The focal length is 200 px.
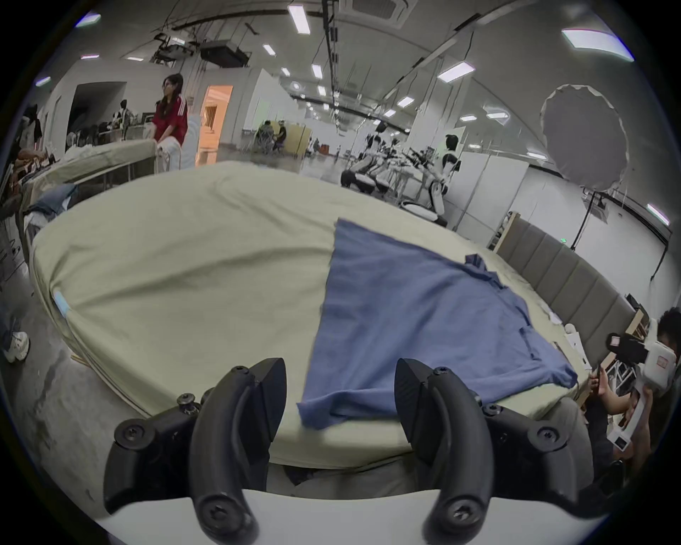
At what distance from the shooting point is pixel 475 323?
1.026 feet

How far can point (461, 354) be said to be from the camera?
0.233 meters

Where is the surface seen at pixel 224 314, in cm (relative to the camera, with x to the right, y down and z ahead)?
(-11.9, 4.2, 18.2)

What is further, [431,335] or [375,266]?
[375,266]

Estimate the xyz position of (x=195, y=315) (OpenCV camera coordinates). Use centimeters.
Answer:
(-14.5, 4.2, 16.5)

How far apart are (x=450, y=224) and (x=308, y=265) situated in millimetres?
4146

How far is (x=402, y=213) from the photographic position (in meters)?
1.000

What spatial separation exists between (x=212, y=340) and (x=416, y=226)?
2.852ft

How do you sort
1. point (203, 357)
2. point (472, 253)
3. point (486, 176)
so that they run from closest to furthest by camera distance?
point (203, 357) < point (472, 253) < point (486, 176)

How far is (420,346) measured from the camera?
228mm

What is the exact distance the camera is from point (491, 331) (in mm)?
302

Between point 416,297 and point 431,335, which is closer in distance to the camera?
point 431,335

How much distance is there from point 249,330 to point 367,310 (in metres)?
0.145

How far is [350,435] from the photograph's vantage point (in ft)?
0.427

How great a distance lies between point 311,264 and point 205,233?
191mm

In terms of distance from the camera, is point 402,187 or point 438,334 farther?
point 402,187

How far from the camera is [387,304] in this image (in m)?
0.275

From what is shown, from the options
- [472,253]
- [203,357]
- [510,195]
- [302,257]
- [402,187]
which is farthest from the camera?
[402,187]

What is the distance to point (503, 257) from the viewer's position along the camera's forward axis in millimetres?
1165

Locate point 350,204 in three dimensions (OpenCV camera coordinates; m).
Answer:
(0.040, -0.273, 0.763)

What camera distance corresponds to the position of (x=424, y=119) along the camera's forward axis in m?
4.590

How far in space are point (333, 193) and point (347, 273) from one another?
2.041 feet

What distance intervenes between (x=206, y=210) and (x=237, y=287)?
10.17 inches
